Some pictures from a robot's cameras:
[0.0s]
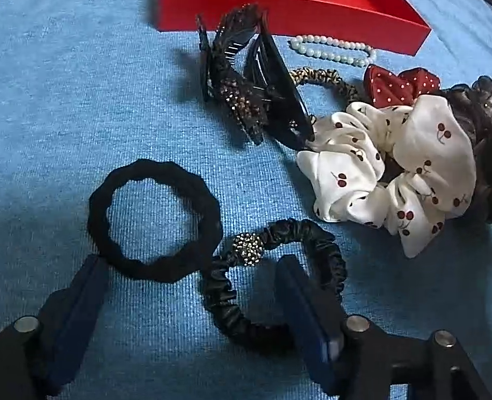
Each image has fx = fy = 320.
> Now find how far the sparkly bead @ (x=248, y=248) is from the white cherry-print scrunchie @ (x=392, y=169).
7.6 cm
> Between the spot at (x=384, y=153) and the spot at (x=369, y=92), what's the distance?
5.2 cm
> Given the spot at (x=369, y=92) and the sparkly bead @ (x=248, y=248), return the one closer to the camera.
the sparkly bead @ (x=248, y=248)
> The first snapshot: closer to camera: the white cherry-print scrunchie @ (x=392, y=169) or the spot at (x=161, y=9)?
the white cherry-print scrunchie @ (x=392, y=169)
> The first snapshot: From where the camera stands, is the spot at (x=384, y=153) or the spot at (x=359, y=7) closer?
the spot at (x=384, y=153)
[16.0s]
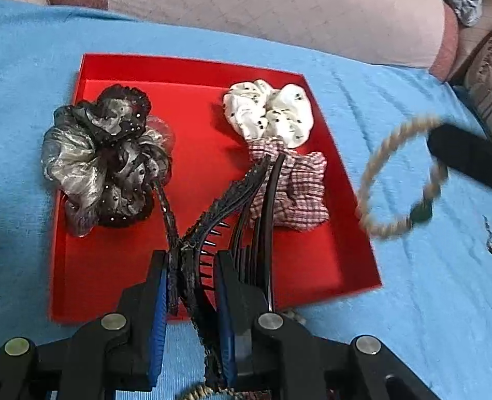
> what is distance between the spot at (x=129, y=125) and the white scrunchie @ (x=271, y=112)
12.9 cm
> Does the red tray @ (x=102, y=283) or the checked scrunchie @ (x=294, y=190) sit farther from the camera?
the checked scrunchie
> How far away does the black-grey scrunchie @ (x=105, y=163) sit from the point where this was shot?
19.5 cm
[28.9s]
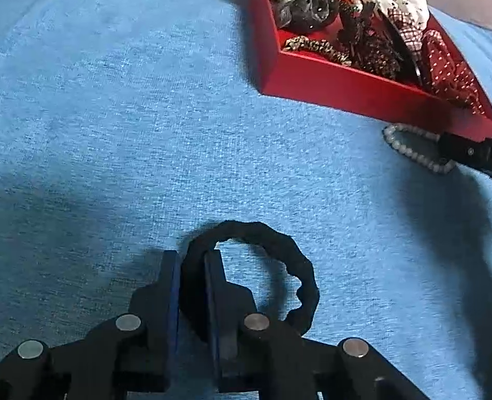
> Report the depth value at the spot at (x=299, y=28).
22.6 cm
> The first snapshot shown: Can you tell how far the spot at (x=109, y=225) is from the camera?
12.6 cm
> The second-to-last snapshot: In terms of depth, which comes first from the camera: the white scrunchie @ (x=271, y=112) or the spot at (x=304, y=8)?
the white scrunchie @ (x=271, y=112)
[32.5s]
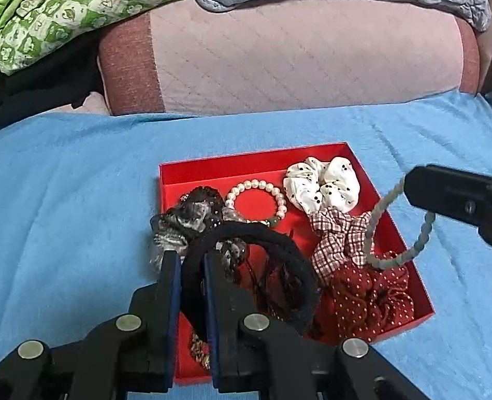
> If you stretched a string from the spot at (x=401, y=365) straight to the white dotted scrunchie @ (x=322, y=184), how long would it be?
21.5 cm
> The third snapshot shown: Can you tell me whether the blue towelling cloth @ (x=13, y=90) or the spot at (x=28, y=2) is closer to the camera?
the blue towelling cloth @ (x=13, y=90)
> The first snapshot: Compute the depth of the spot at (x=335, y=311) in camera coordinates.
8.9 cm
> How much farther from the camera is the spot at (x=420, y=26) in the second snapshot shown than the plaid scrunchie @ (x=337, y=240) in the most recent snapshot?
18.2 cm
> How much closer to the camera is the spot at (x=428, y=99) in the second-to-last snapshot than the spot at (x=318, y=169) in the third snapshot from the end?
8.1 cm
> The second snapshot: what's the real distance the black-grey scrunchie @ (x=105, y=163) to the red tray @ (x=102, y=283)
8.1 cm
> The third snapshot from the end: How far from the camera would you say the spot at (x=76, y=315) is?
17.6 cm
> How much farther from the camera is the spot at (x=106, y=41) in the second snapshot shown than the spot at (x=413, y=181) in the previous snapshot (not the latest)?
12.7 cm
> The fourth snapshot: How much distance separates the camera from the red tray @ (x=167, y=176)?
36.2 cm
